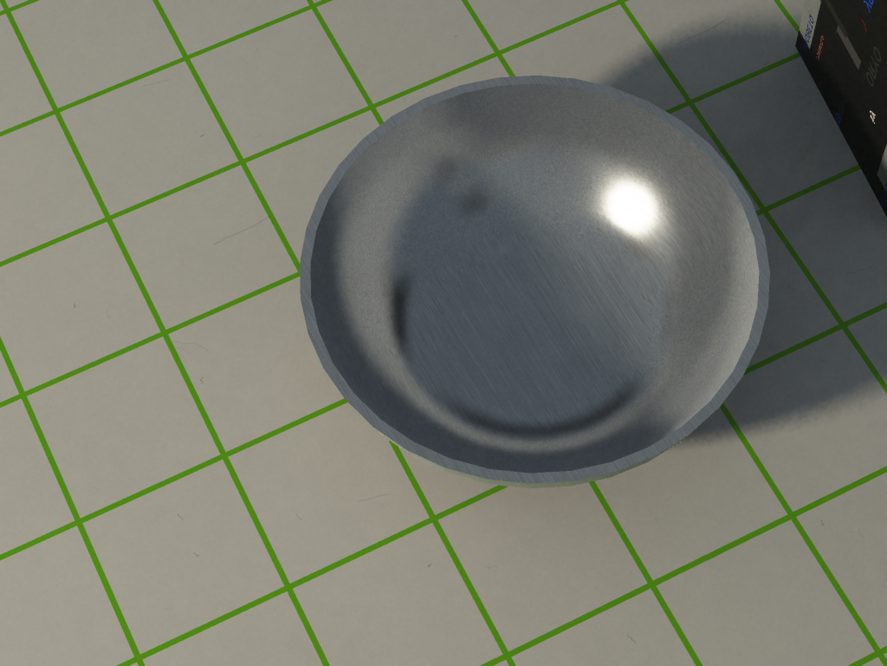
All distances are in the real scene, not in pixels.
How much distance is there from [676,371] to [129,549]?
16.6 centimetres

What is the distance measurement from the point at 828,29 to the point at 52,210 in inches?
9.77

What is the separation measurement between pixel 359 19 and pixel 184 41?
58 millimetres

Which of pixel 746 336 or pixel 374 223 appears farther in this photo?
pixel 374 223

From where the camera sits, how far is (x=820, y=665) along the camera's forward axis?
523 mm

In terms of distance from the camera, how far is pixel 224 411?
0.565 m

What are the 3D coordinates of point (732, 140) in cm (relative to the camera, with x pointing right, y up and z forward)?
(9.2, 6.1, 60.5)

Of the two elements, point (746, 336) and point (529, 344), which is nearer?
point (746, 336)

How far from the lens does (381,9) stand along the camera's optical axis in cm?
63.3

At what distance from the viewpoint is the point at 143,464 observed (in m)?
0.557

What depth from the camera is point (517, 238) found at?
0.585 metres

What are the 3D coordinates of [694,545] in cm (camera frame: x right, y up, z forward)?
(7.1, -6.0, 54.1)

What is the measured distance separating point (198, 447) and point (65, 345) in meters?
0.055

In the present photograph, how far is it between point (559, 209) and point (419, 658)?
14.6 centimetres

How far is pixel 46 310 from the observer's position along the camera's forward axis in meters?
0.582

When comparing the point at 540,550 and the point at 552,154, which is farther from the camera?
the point at 552,154

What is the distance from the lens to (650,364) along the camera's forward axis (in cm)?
56.2

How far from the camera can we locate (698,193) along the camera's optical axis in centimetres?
56.0

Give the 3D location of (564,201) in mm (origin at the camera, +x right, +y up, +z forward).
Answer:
(37, 40, 583)

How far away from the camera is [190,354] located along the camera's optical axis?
22.60 inches

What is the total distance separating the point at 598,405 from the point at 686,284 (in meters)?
0.045
